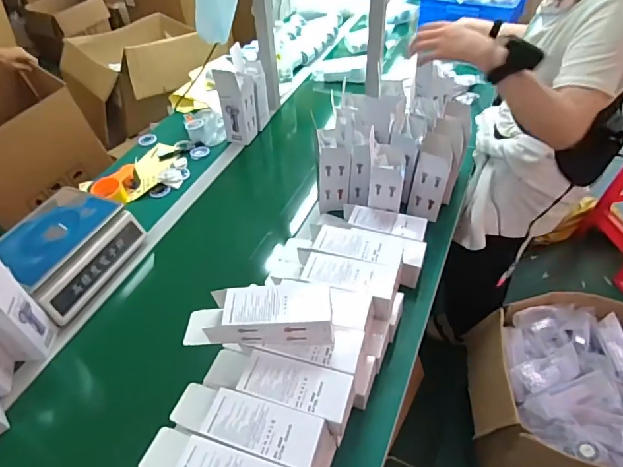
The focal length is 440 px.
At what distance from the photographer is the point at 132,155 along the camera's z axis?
134.7cm

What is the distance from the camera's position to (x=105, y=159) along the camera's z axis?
4.660 feet

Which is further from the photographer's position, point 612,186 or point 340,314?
point 612,186

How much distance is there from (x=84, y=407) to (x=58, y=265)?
0.373m

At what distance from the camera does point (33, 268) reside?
85.5cm

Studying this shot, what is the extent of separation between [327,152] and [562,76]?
0.466 m

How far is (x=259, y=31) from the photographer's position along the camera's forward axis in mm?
1314

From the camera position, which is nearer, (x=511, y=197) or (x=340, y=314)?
(x=340, y=314)

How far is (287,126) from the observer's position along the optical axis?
67.38 inches

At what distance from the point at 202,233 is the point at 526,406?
99.0 cm

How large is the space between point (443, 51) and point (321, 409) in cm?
65.9

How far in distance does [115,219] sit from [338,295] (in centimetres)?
55.9

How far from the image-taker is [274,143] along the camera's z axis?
1553 millimetres

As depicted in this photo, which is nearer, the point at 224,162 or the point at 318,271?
the point at 318,271

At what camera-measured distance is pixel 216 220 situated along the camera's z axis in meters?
1.360

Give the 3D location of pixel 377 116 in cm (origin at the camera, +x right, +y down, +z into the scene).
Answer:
(15.9, -28.8, 109.9)

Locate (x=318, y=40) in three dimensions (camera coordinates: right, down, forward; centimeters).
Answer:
(2.5, -77.3, 177.9)

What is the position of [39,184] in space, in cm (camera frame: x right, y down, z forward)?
(-81.4, -14.7, 127.9)

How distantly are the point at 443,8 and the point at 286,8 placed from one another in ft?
2.420

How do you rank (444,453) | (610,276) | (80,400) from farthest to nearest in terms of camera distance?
(610,276) → (444,453) → (80,400)

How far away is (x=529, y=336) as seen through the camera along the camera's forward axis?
48.91 inches

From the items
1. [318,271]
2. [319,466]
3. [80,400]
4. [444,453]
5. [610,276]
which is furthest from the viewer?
[610,276]

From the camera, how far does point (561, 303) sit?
4.283ft
